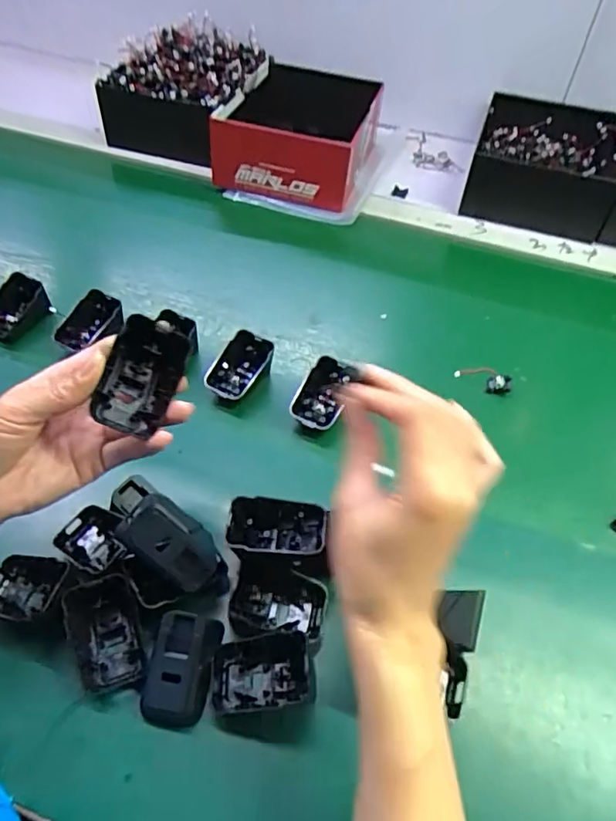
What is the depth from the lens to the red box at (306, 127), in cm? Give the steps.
Edge pixels: (210, 116), (373, 149)
Physical size parallel to the image plane: about 23.3 cm
Apparent size = sqrt((373 - 210)^2 + (149 - 116)^2) = 166 px
Focal length: about 570 px
Depth = focal length * physical size / apparent size = 570 * 23.3 / 166 = 80.0 cm
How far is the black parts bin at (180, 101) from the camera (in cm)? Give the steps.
Edge pixels: (95, 83), (246, 83)
Physical size parallel to the image plane: about 22.8 cm
Apparent size = 246 - 95 = 151 px
Depth = focal length * physical size / apparent size = 570 * 22.8 / 151 = 86.1 cm
